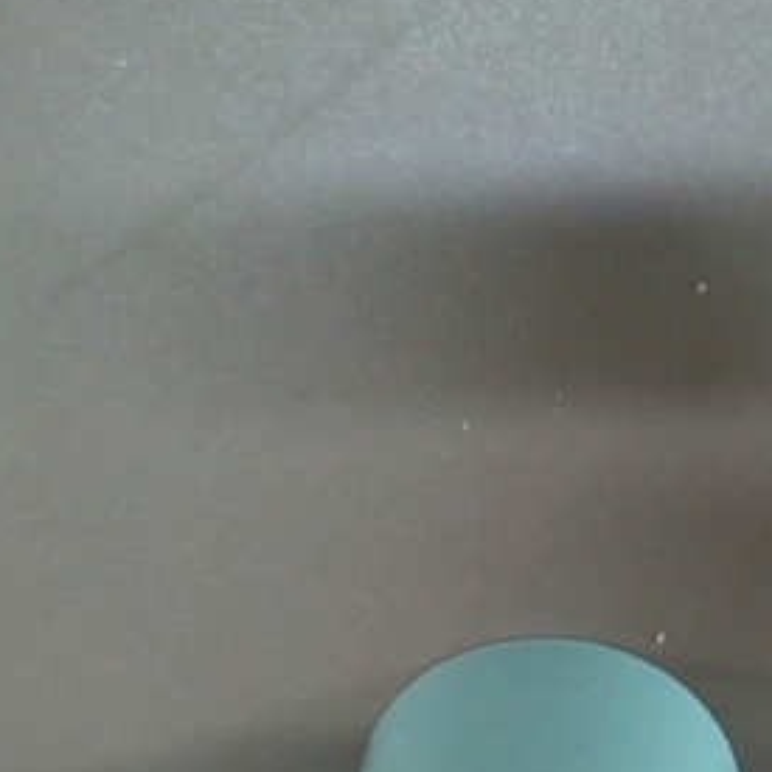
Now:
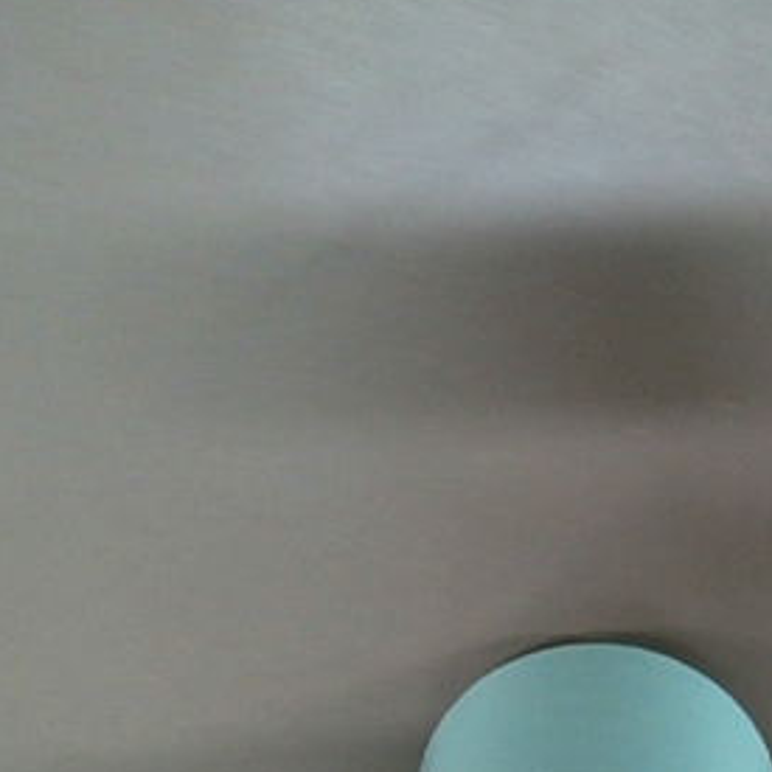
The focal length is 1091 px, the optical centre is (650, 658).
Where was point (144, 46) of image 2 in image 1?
out of view
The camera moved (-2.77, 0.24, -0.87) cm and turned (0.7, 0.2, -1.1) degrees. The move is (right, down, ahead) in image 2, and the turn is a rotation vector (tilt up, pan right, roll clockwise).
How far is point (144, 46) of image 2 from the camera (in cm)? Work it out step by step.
In image 1: out of view, so can't triangulate
Depth ≈ 16.7 cm
